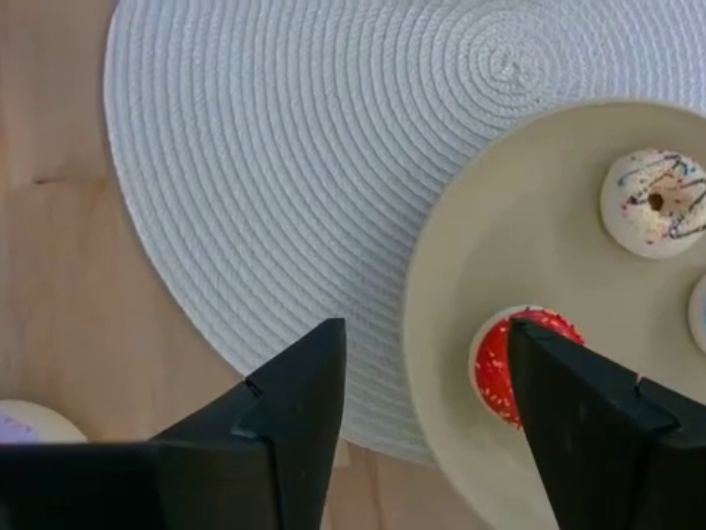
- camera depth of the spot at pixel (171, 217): 22.0 cm
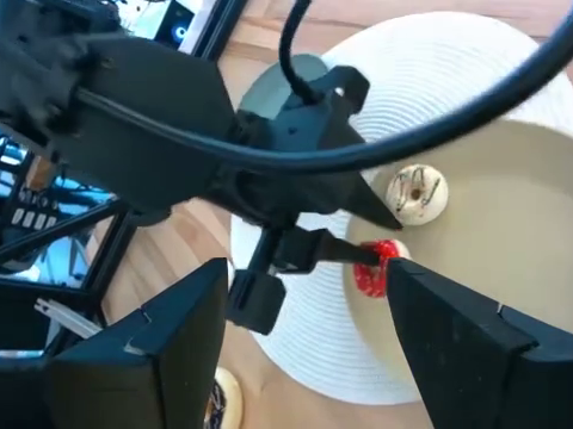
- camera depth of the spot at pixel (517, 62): 30.8 cm
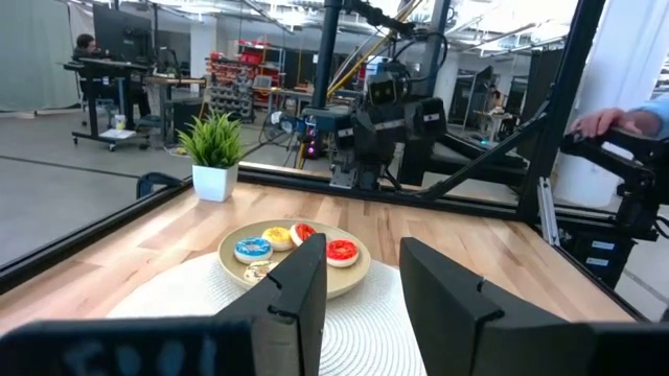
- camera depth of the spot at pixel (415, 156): 79.4 cm
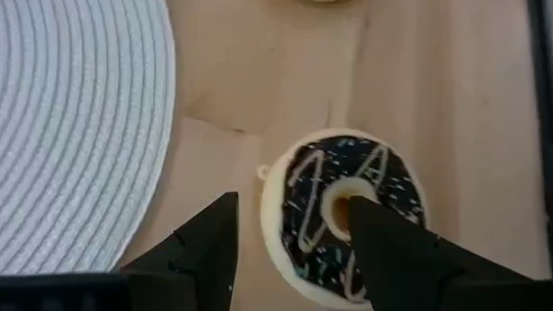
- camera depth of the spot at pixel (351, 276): 13.9 cm
